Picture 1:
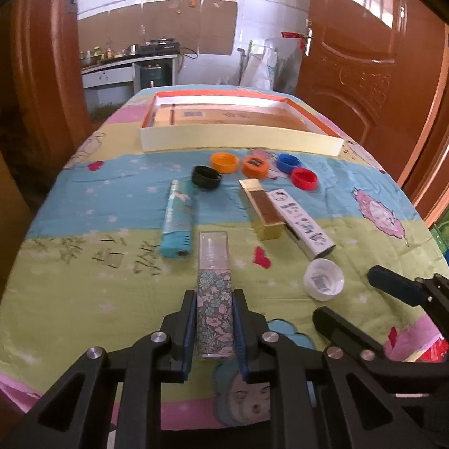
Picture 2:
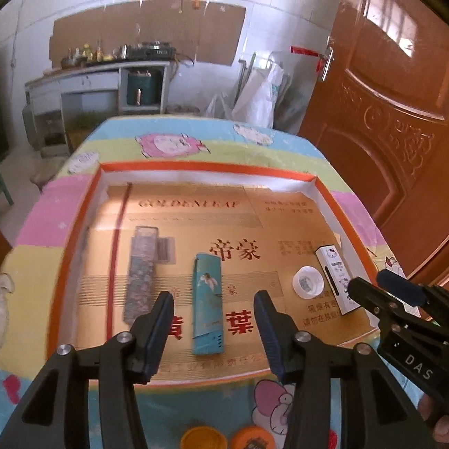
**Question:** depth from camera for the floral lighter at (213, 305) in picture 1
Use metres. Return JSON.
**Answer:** {"result_m": 0.108}

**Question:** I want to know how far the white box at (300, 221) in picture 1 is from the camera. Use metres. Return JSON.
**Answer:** {"result_m": 0.168}

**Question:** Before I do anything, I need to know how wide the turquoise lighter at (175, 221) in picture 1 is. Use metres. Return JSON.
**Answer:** {"result_m": 0.022}

